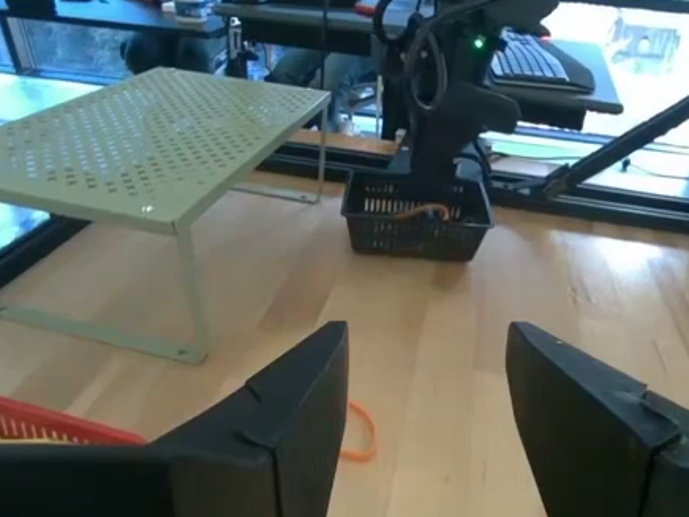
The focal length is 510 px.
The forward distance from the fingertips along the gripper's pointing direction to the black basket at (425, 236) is 0.407 m.
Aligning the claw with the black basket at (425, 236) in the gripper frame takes 0.036 m to the right and 0.105 m down.
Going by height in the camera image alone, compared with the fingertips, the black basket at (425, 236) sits higher.
